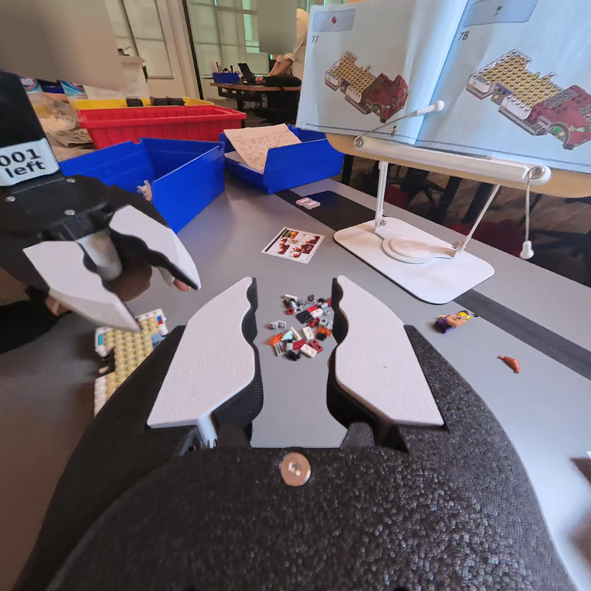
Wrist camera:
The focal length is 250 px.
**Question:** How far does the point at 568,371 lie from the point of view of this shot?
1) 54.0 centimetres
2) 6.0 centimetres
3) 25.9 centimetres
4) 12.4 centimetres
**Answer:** 3) 25.9 centimetres

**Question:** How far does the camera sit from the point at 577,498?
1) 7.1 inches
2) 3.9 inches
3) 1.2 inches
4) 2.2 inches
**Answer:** 1) 7.1 inches

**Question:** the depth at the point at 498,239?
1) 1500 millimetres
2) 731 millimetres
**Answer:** 1) 1500 millimetres

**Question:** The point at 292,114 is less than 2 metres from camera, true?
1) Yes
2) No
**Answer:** 2) No

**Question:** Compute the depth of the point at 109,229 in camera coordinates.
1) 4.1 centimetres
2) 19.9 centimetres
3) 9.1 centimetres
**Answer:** 2) 19.9 centimetres

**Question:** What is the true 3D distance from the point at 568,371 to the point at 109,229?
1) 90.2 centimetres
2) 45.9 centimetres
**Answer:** 2) 45.9 centimetres

